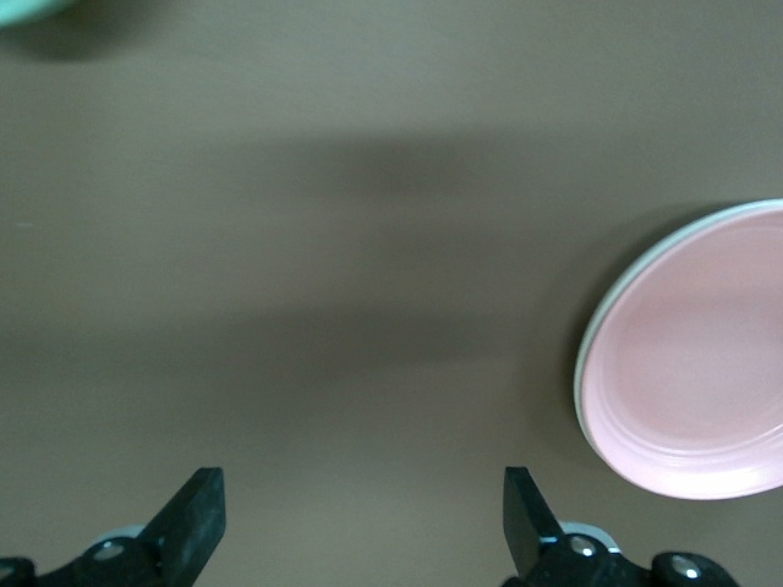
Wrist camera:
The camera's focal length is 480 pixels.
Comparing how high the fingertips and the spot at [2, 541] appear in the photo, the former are higher.
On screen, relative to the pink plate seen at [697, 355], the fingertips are lower.
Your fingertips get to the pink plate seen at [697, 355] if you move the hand 205 millimeters to the right, 14 millimeters up and 140 millimeters forward.
